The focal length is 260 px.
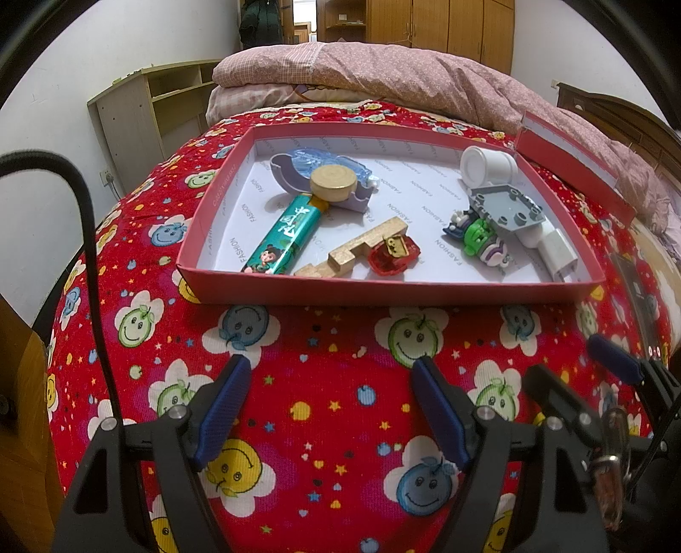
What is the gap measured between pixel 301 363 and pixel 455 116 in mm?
769

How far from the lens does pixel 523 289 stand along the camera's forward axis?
0.367 feet

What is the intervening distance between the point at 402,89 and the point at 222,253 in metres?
0.672

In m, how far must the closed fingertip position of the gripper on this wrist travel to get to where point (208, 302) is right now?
0.072

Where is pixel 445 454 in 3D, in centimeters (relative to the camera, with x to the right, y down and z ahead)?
(4.0, 5.6, 7.0)

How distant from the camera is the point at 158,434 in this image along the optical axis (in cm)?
5.7

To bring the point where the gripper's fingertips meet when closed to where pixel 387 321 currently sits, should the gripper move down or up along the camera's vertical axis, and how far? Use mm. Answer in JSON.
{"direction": "up", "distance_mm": 19}

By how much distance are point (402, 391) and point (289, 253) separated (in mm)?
92

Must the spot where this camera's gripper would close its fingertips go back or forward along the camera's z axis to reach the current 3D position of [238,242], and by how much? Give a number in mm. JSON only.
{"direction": "forward", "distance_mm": 28}

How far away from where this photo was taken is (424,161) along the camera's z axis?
0.731ft

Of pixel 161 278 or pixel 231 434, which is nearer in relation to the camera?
pixel 231 434

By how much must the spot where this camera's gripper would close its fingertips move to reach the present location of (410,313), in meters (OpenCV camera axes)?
(0.042, -0.023, 0.001)

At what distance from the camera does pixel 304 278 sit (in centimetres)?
10.6

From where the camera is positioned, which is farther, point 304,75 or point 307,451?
point 304,75

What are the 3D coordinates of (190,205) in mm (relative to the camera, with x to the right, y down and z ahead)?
(-115, -70, 185)

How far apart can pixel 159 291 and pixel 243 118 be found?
44.1 centimetres

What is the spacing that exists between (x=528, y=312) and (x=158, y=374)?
221mm

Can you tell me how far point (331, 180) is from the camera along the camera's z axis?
0.516 feet

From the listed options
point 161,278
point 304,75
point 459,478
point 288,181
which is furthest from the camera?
point 304,75

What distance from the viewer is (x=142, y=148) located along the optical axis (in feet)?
2.868

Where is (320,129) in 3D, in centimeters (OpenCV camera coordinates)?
(-0.9, -14.8, 20.7)

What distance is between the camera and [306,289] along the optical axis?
115 millimetres

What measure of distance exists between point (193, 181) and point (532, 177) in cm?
33.4

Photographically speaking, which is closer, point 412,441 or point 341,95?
point 412,441

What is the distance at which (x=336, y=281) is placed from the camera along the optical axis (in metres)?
0.107

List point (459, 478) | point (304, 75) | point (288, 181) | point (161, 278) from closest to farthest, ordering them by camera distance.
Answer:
point (459, 478) < point (161, 278) < point (288, 181) < point (304, 75)

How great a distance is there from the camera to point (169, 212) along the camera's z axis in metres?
0.181
